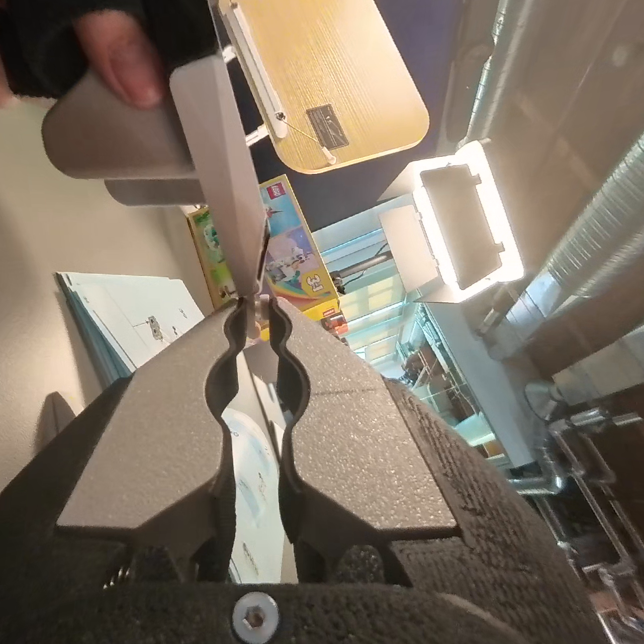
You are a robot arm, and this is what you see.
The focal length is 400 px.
What is the true 3D distance from the Lego box at (294, 252) to the spot at (602, 423)? Answer: about 428 centimetres
How far does the Lego box at (294, 252) lie from the point of view of this shot? Answer: about 50 centimetres
Estimate depth: the spot at (116, 183). Answer: about 15 centimetres
The spot at (602, 423) — depth? Answer: about 392 centimetres
How far from the camera would you say the spot at (194, 600) is? Answer: about 5 centimetres
How far away does the spot at (583, 395) sit from the point where this was shot? Answer: about 390 centimetres
Camera distance of the spot at (611, 120)? Answer: about 320 centimetres
